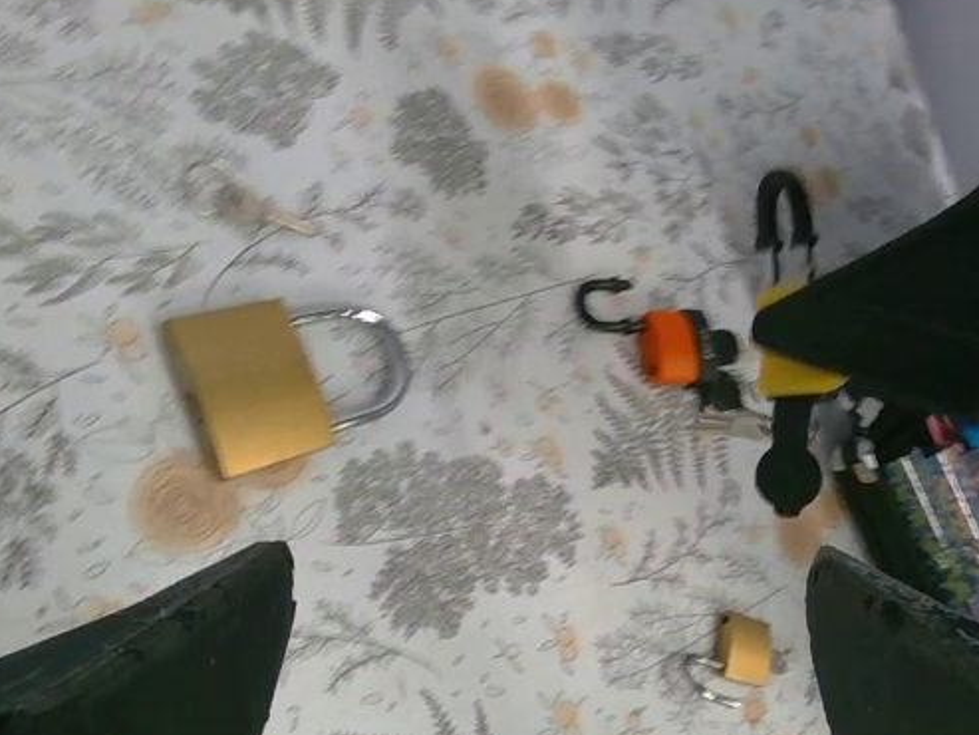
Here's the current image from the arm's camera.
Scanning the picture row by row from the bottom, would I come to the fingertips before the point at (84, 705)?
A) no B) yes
A
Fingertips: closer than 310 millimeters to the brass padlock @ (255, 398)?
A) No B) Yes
B
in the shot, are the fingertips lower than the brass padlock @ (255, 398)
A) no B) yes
B
